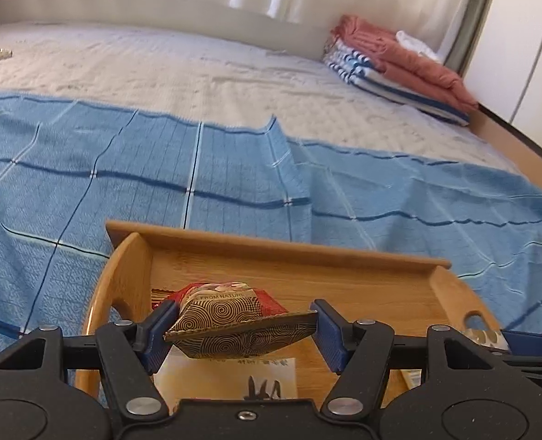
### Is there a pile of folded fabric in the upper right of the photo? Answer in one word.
Yes

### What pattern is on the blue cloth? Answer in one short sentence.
It has thin light and dark lines crossing in a loose check.

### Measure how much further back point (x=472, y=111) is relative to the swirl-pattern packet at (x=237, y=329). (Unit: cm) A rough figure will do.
111 centimeters

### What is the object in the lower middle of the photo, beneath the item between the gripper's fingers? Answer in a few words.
A wooden tray with handles

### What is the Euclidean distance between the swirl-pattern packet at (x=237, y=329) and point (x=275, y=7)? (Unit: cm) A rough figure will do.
135 centimeters

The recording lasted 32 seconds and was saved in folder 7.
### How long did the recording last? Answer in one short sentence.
The recording lasted 32 seconds.

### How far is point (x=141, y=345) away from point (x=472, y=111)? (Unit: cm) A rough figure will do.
154 centimeters

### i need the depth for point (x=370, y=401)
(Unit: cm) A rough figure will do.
6 centimeters

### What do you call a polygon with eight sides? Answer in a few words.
An octagon

